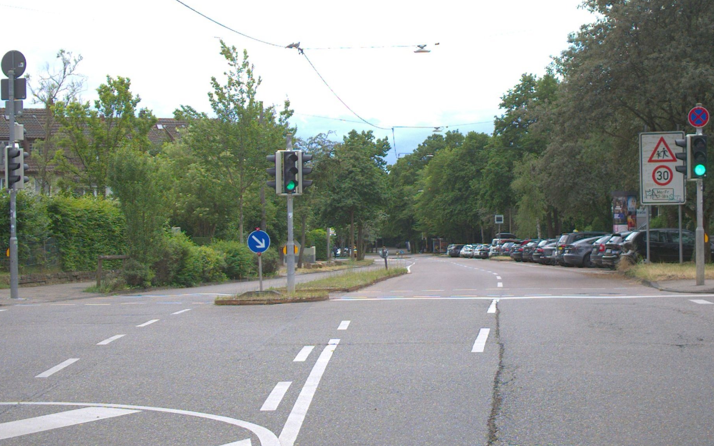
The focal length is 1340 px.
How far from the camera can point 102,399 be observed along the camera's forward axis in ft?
34.4

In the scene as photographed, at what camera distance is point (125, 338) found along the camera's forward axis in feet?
52.1

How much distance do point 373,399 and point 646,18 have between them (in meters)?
26.7

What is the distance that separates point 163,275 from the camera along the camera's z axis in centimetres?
3497

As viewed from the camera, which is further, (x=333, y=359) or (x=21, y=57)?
(x=21, y=57)

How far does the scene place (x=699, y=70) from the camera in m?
34.4

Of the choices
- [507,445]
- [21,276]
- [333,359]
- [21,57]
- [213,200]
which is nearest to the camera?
[507,445]

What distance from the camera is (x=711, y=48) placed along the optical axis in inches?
1385

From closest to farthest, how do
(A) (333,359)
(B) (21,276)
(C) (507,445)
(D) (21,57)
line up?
(C) (507,445) → (A) (333,359) → (D) (21,57) → (B) (21,276)

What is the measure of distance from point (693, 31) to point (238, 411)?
27694mm

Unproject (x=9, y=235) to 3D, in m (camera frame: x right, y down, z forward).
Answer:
(-9.17, 0.33, 35.36)

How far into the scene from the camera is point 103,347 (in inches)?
581

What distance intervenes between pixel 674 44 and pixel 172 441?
2914 cm

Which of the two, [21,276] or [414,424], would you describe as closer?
[414,424]

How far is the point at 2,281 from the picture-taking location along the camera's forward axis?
3288cm

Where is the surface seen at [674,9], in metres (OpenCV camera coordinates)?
(8.51, -5.67, 35.95)

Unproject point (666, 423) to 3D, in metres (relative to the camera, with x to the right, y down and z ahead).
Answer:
(2.09, 1.35, 9.08)

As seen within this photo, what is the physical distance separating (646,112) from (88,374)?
29182 millimetres

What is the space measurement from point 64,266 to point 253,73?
44.2ft

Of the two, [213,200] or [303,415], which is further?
[213,200]

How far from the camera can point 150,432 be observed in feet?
29.2

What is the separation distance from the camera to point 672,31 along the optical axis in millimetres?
35313

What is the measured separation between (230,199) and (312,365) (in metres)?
37.2
